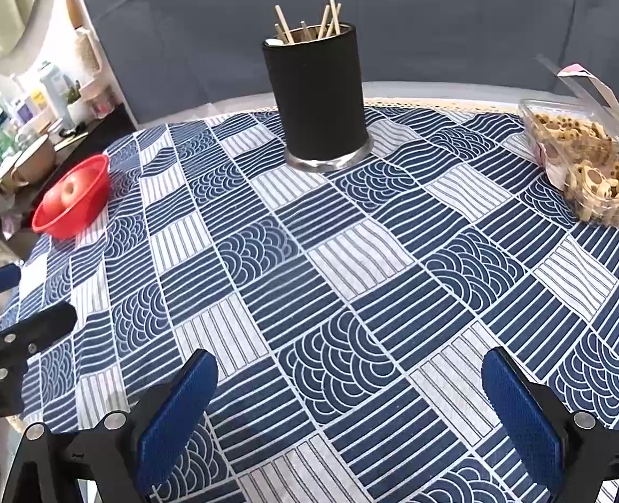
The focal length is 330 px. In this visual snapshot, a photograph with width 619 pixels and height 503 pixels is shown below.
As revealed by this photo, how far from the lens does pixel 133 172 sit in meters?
0.516

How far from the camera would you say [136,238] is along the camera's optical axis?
39.2 cm

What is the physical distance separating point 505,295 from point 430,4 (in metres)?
0.457

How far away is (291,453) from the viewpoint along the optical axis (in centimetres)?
19.8

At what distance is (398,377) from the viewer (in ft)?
0.717

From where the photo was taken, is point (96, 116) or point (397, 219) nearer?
point (397, 219)

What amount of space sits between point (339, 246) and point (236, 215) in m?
0.134

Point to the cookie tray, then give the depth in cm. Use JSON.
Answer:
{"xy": [597, 160], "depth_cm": 27.8}

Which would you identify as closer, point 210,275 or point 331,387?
point 331,387

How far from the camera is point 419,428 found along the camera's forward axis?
7.50 inches

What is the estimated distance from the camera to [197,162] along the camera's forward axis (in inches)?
18.98

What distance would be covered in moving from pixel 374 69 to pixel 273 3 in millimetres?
217

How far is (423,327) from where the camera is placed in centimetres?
23.9

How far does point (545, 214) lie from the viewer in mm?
278

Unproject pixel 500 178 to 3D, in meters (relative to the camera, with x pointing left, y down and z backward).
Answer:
(-0.217, -0.087, -0.326)

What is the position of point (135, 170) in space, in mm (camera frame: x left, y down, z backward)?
(314, -144, -518)

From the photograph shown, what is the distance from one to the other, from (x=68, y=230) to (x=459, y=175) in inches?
21.95

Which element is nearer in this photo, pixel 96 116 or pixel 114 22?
pixel 114 22
